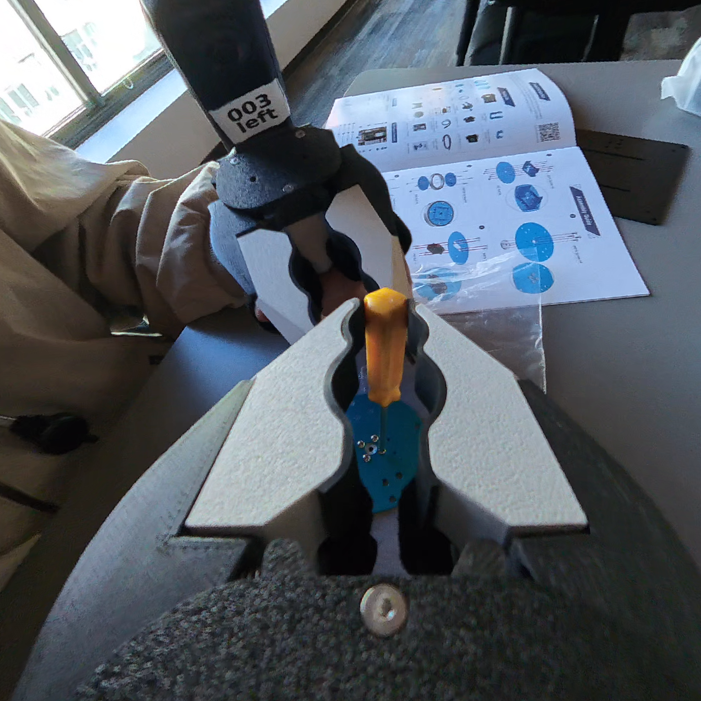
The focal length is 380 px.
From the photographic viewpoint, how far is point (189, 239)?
344 millimetres

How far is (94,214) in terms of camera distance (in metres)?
0.38

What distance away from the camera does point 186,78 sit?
7.07 inches

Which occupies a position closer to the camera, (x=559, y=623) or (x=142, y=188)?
(x=559, y=623)

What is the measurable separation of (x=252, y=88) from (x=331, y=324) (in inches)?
5.96

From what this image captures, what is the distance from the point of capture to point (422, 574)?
0.22m

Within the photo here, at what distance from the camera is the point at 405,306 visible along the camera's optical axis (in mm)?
140

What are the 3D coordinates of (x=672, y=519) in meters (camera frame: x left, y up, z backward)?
(-0.184, -0.096, -0.199)

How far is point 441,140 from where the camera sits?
1.402 feet

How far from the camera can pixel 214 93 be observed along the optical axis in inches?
7.53

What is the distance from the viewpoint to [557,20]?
3.605 feet

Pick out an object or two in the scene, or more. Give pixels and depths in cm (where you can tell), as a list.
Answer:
- yellow screwdriver [383,348]: 14.9 cm
- clear bag [503,333]
- black plate [636,180]: 34.4 cm
- disc [389,472]: 25.0 cm
- open manual [503,209]: 36.1 cm

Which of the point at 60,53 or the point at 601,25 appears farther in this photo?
the point at 60,53

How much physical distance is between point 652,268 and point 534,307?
107mm

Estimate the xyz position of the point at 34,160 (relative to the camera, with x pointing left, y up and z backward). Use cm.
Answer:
(26.6, 16.4, -36.1)

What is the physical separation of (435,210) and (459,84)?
0.26 metres

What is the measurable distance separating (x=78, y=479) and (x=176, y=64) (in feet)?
0.97

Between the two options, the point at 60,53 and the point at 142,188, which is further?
the point at 60,53
